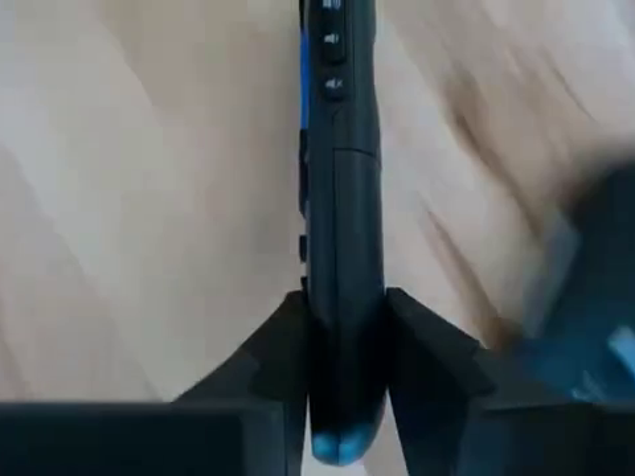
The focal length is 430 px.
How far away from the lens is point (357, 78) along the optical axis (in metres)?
0.096

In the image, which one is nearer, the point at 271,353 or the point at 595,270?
the point at 271,353

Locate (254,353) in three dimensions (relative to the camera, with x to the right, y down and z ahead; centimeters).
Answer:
(-1.0, 1.9, 7.0)

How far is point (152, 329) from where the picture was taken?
134mm

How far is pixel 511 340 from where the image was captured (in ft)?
0.520

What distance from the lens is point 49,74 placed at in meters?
0.131

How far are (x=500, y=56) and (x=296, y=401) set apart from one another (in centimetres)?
15.3

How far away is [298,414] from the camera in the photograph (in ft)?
0.220

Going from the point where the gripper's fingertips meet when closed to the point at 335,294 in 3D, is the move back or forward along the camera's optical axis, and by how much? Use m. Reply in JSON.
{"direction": "back", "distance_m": 0.021}

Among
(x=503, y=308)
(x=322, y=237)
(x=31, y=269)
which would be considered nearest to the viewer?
(x=322, y=237)

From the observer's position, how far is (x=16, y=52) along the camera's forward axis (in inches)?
5.08

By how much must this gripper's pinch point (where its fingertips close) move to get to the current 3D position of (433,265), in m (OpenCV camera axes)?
(0.032, -0.009, 0.044)

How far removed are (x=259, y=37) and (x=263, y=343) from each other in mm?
111

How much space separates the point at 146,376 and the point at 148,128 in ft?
0.256

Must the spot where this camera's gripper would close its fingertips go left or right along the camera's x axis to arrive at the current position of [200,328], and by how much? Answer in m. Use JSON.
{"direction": "left", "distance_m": 0.046}

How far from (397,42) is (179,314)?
120mm

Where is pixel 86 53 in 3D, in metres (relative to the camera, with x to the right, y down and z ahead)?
(-0.073, -0.058, 0.133)

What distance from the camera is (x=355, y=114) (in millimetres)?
94

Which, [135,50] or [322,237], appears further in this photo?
[135,50]

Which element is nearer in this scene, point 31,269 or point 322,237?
point 322,237

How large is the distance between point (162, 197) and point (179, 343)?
0.047 m

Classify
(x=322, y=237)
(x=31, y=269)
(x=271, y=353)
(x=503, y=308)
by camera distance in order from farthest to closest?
(x=503, y=308) > (x=31, y=269) > (x=322, y=237) > (x=271, y=353)

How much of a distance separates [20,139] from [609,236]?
20.9 centimetres

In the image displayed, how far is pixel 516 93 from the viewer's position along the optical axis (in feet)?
0.535

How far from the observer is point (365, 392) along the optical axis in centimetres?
8.8

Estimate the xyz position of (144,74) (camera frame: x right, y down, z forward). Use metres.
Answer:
(-0.055, -0.052, 0.136)

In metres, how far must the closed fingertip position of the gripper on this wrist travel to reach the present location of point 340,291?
0.022
